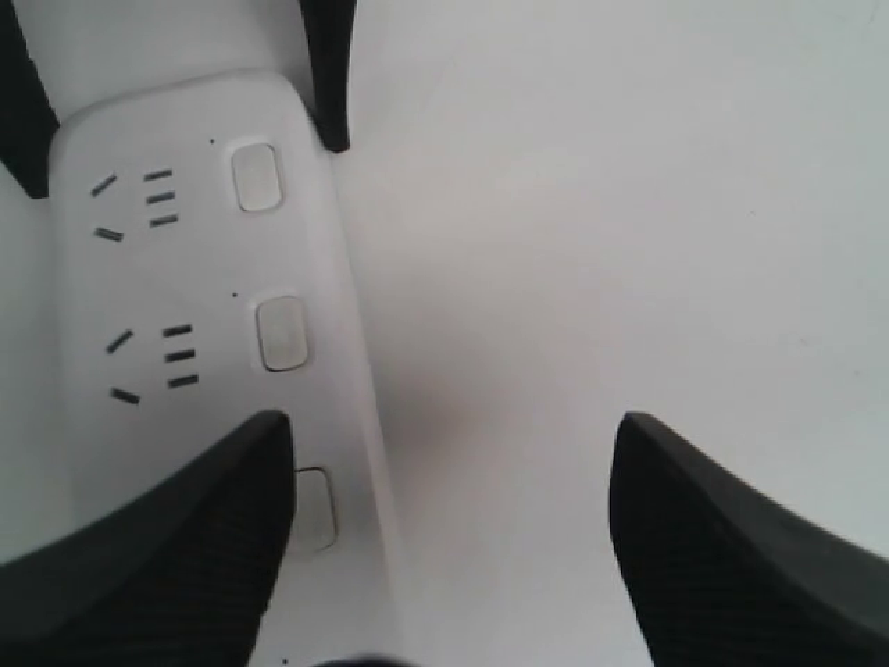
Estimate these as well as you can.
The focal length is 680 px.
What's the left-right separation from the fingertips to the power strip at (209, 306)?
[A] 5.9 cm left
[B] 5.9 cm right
A
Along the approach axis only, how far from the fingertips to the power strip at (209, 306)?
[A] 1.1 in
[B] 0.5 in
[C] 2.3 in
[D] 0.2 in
C
